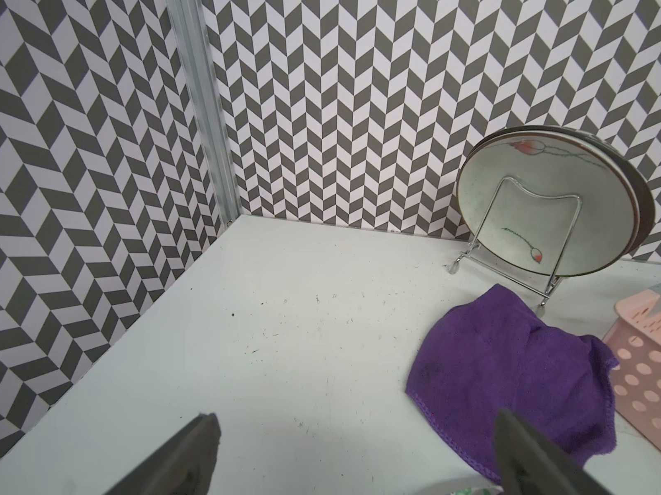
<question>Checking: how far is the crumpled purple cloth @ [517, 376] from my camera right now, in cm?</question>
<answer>26.9 centimetres</answer>
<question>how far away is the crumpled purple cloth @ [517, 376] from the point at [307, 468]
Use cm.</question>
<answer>21.2 centimetres</answer>
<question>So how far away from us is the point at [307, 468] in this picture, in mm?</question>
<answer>213 millimetres</answer>
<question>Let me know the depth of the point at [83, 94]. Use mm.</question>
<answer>294 millimetres</answer>
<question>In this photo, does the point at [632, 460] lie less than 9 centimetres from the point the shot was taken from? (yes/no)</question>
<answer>no</answer>
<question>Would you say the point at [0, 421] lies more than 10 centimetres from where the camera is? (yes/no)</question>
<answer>yes</answer>
